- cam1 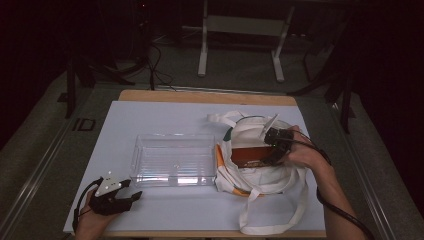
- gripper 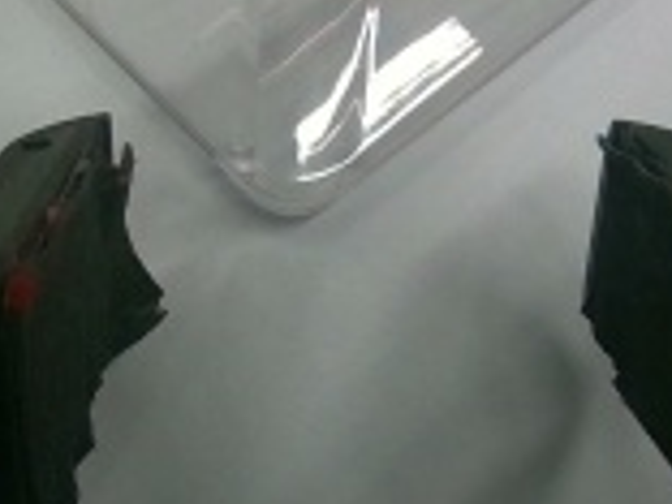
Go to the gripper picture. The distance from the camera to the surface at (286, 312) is 12 cm.
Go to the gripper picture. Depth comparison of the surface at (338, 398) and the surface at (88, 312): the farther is the surface at (338, 398).
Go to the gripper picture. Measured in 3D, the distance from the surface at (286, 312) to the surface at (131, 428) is 2 cm.
